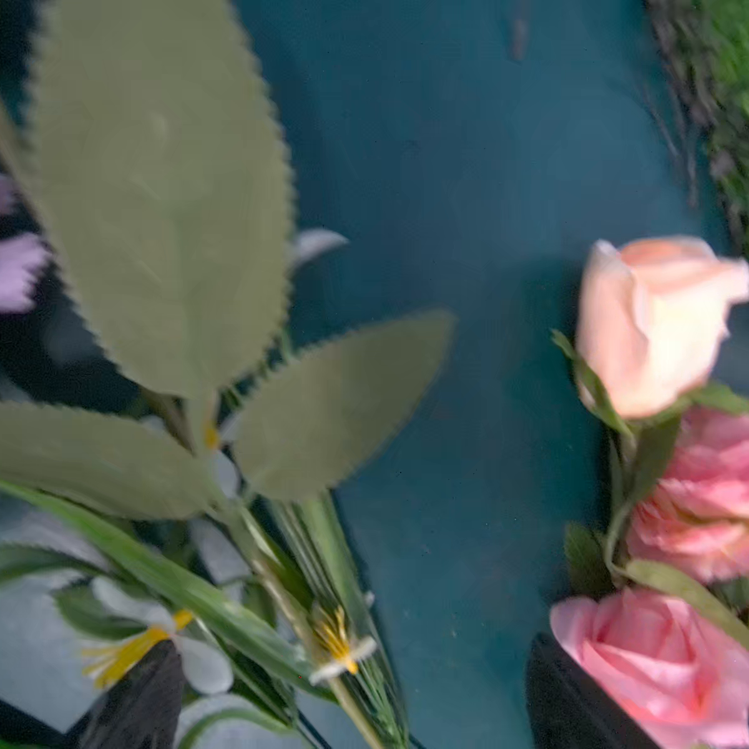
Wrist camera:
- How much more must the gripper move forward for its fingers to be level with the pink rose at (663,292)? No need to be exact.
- Roughly 6 centimeters.
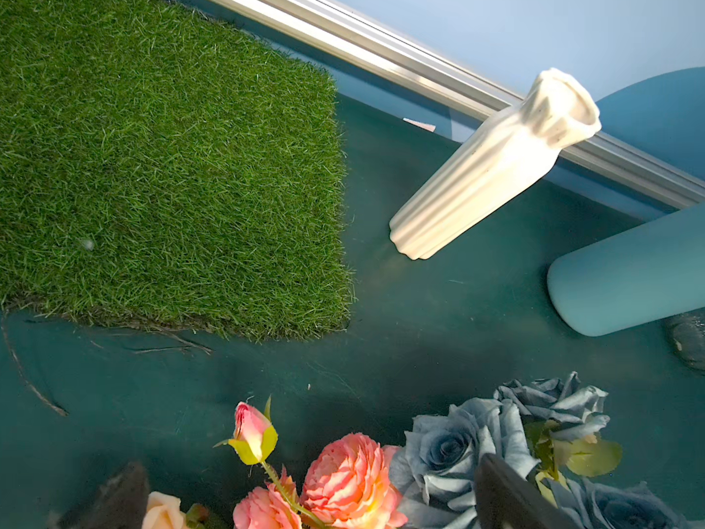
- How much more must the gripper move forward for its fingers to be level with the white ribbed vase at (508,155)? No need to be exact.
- Roughly 17 centimeters.
